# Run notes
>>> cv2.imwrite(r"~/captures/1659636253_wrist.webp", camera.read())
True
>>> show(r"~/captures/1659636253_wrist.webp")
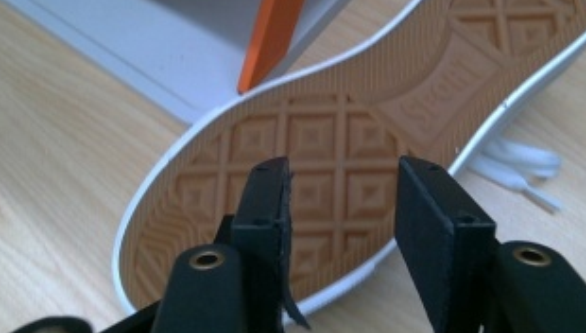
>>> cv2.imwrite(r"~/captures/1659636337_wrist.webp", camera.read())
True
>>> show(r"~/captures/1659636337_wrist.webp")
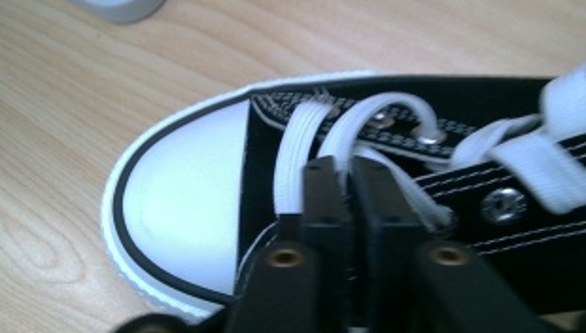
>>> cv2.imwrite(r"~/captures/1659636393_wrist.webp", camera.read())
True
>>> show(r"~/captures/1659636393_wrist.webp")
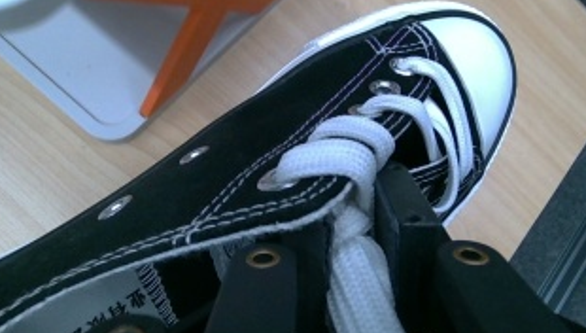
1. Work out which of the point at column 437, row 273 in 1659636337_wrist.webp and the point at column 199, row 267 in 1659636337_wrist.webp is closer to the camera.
point at column 437, row 273 in 1659636337_wrist.webp
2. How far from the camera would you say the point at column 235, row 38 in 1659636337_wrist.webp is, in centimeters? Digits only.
19.2
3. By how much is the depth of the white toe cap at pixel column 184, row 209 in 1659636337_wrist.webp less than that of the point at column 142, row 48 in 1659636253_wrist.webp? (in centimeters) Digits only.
8.7
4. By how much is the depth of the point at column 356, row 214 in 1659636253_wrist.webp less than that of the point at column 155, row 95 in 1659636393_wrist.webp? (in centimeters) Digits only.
9.7
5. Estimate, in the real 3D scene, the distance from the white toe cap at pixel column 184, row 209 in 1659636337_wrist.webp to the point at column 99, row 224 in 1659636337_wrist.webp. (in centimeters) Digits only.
3.9
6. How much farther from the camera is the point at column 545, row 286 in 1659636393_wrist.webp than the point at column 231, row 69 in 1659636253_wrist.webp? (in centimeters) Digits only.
82.3
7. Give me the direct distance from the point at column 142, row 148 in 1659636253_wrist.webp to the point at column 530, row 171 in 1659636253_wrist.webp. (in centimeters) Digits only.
20.9
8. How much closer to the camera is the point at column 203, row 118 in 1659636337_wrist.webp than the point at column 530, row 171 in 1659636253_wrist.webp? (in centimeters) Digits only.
3.0
